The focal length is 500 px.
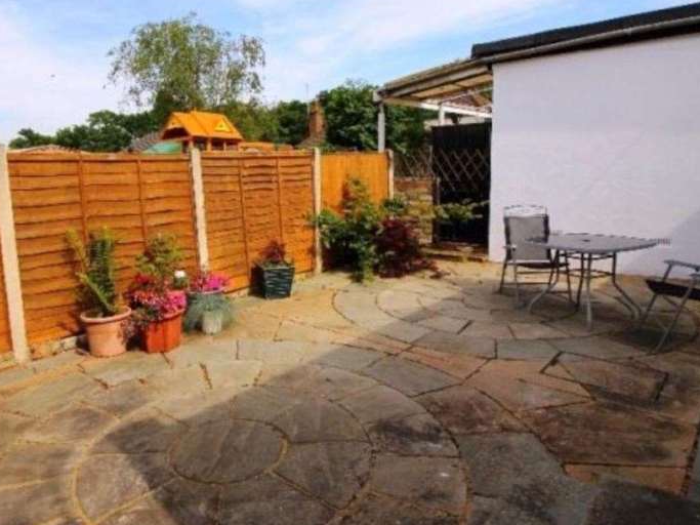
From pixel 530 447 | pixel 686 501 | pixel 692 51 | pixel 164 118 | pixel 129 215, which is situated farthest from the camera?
pixel 164 118

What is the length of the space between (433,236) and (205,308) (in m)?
5.19

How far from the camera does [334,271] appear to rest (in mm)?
7466

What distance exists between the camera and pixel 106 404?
3.35 metres

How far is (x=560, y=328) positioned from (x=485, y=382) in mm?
1572

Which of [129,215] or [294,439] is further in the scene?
[129,215]

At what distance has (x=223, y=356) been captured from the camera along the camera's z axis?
425cm

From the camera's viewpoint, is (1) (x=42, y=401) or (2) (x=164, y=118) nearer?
(1) (x=42, y=401)

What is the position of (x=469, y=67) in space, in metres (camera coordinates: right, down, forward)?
(1.79, -2.97, 7.68)

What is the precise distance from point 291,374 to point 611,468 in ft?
6.93

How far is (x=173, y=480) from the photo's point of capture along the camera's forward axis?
2512 mm

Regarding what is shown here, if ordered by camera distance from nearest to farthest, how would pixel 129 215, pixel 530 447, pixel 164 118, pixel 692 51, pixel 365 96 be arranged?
1. pixel 530 447
2. pixel 129 215
3. pixel 692 51
4. pixel 365 96
5. pixel 164 118

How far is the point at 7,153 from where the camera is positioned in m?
3.68

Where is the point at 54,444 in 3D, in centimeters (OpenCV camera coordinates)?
(-175, 108, 283)

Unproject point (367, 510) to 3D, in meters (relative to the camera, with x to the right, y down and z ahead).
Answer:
(0.07, 1.13, 2.36)

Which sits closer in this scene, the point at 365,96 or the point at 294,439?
the point at 294,439

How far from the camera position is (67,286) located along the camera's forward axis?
13.9 feet

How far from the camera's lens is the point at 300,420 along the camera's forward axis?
3.16 metres

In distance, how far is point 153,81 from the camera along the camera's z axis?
61.2 feet

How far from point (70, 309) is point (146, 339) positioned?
77cm

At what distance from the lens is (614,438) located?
9.93 feet

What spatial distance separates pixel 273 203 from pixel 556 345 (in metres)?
3.61

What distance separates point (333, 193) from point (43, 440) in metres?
5.20
